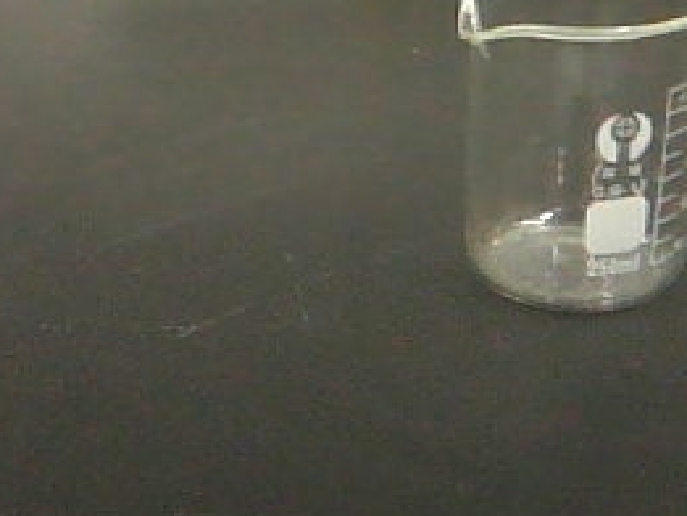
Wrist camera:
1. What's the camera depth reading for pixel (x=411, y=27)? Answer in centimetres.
Somewhere near 64.6 centimetres.
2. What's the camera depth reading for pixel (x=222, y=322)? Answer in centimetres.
Somewhere near 42.0 centimetres.
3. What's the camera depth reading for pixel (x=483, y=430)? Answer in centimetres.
Somewhere near 36.8 centimetres.
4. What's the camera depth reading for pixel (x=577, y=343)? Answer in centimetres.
Somewhere near 40.4 centimetres.
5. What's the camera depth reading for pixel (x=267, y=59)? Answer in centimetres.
Somewhere near 61.9 centimetres.
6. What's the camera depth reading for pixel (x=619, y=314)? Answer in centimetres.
Somewhere near 41.6 centimetres.
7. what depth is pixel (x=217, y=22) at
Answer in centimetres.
I'd estimate 66.7 centimetres.
